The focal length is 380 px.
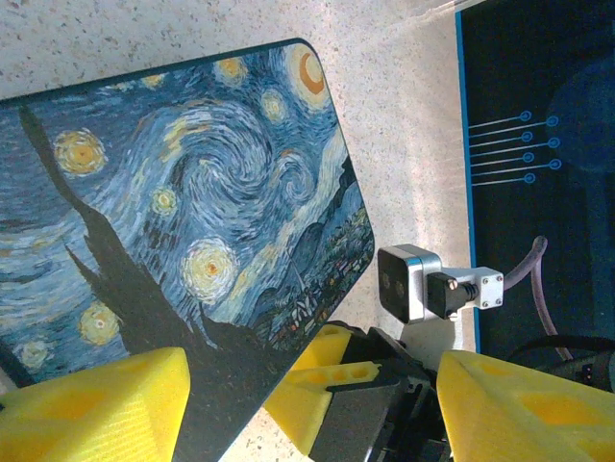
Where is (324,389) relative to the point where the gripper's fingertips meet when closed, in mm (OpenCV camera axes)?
(7, 44, 90)

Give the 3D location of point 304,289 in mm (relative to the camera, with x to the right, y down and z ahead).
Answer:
(-2, 27, 174)

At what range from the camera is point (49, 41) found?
0.163m

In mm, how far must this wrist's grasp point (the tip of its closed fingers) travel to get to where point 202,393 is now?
55

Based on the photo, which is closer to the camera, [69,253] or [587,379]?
[69,253]

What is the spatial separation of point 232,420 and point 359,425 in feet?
0.254

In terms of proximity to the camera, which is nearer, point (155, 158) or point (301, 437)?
point (155, 158)

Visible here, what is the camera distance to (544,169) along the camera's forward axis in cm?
63.8

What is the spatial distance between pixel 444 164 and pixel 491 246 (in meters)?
0.224

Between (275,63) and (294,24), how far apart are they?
0.538ft

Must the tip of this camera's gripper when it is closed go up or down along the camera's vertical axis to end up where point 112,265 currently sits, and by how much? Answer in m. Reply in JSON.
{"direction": "up", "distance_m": 0.024}

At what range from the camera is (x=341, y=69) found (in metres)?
0.351

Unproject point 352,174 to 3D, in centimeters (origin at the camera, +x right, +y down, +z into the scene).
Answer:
(2.5, -3.1, 21.1)

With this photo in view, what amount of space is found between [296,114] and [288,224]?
2.06 inches

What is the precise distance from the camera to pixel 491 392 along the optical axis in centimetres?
6.8

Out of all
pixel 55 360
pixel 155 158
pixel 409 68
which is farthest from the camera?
pixel 409 68

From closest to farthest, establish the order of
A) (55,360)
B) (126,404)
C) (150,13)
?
(126,404) → (55,360) → (150,13)

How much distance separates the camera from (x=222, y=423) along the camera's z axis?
5.25 inches

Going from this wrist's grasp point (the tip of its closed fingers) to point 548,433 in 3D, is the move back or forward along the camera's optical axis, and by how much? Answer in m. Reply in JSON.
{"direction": "back", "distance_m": 0.037}

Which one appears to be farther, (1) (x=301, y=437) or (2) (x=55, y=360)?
(1) (x=301, y=437)

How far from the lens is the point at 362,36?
389 mm

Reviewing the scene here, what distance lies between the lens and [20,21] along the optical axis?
156 millimetres

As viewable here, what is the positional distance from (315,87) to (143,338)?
0.139 meters

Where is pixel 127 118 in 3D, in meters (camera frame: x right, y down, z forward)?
(-0.054, -0.034, 0.112)

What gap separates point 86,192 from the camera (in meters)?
0.102

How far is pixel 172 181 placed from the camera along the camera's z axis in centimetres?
12.3

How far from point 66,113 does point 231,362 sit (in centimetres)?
9.6
